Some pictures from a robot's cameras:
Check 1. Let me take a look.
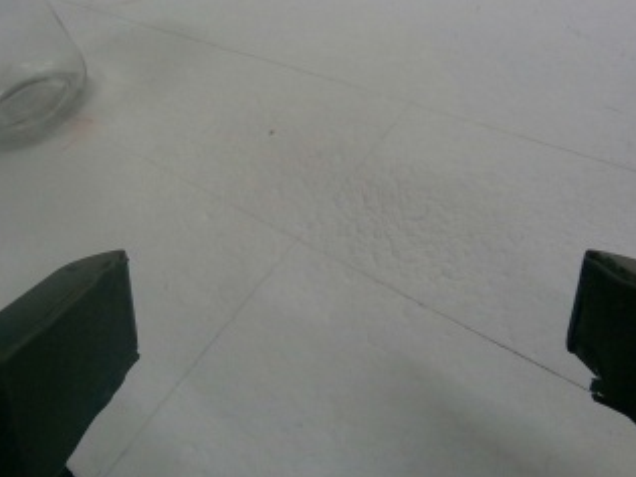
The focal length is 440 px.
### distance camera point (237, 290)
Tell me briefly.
About 17 cm from the camera.

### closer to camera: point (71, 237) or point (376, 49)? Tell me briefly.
Going with point (71, 237).

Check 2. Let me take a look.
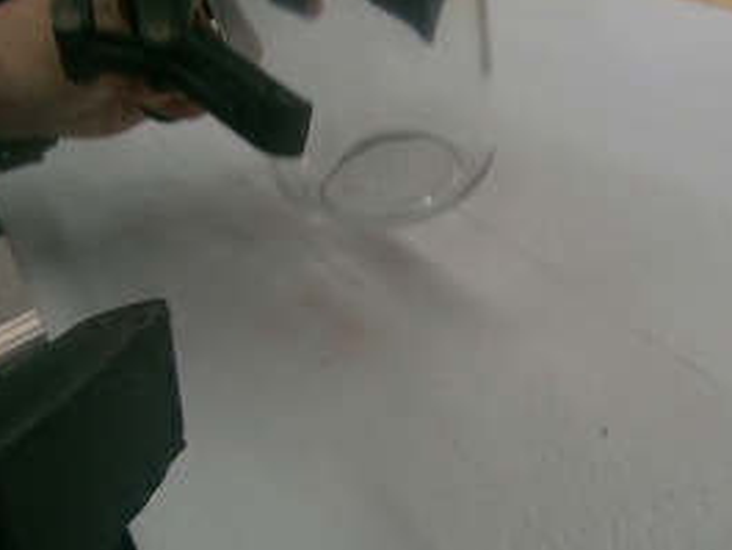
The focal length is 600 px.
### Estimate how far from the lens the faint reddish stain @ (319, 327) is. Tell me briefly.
About 28 cm from the camera.

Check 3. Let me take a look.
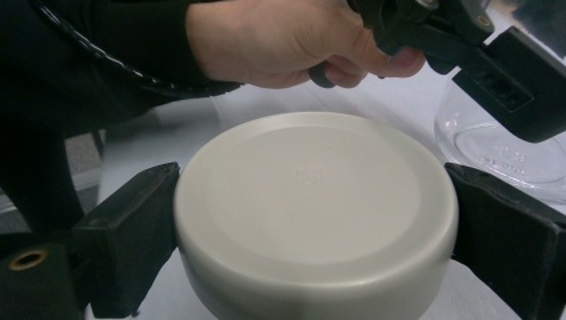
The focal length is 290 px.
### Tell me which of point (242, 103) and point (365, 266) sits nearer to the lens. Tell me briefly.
That's point (365, 266).

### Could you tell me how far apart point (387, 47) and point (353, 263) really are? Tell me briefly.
That's roughly 8 cm.

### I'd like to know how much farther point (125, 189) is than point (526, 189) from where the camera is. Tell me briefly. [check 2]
7 cm, approximately.

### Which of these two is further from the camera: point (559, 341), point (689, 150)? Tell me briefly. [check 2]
Point (689, 150).

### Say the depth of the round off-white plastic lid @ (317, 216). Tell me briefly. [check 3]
Roughly 7 cm.

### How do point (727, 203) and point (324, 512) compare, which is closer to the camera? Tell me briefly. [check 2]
The nearer one is point (324, 512).

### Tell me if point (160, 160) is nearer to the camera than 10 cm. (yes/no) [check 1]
no

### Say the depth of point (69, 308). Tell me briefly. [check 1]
Estimated at 7 cm.

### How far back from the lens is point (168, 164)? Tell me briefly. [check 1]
I'd estimate 21 cm.

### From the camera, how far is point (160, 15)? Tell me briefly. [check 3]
Somewhere near 18 cm.

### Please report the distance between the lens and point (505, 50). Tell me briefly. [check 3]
Its depth is about 9 cm.

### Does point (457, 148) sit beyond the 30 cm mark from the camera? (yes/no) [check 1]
no

